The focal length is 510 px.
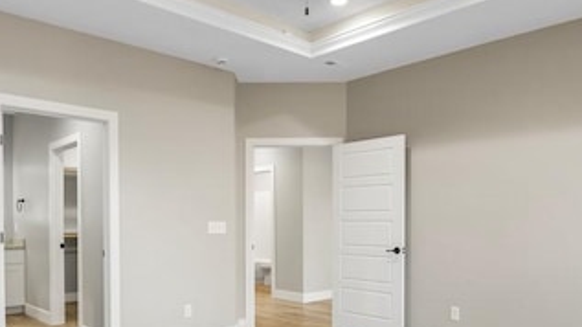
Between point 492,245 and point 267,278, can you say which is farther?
point 267,278

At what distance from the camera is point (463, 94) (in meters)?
5.05

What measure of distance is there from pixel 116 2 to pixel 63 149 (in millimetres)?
2865

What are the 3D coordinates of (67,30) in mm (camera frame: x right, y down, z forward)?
(-1897, -1100, 4500)

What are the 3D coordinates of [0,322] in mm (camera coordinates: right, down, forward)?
(-2233, 1230, 3800)

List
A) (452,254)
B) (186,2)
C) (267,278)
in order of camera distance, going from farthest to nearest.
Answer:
(267,278) > (452,254) > (186,2)

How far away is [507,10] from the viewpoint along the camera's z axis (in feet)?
13.4

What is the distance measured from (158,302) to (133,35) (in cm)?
245

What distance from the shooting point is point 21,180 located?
7.05 meters

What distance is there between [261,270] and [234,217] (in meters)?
4.87

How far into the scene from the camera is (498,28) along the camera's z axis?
14.8ft

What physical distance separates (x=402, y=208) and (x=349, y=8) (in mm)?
2026

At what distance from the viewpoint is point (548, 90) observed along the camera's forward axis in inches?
176

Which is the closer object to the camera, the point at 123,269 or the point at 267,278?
the point at 123,269

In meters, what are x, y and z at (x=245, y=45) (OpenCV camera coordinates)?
(-0.42, -1.05, 4.83)

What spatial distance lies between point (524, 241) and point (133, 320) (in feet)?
11.9

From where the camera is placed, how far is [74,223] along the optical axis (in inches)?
326

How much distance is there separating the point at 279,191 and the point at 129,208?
4.08m

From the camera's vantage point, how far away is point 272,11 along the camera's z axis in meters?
4.70

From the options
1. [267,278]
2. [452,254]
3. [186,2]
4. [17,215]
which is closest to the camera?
[186,2]

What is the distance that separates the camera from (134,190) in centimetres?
479

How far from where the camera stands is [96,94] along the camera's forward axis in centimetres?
462

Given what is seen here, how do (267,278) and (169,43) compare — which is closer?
(169,43)
